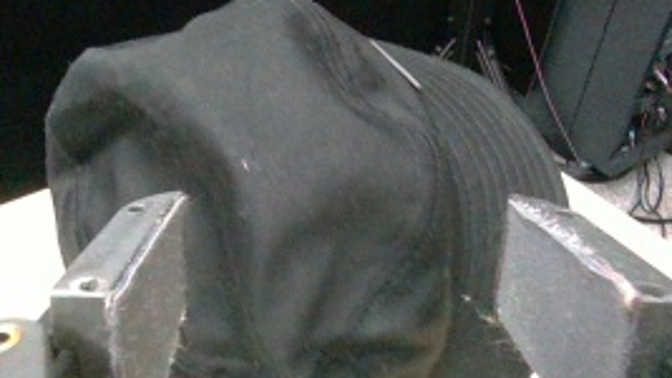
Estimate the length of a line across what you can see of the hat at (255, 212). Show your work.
Physical span ≈ 22.0 cm
Edges: (46, 120), (490, 317)
Span in the image = √((490 − 46)² + (317 − 120)²) = 486 px
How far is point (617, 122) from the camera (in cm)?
133.2
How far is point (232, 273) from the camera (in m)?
0.194
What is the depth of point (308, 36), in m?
0.208
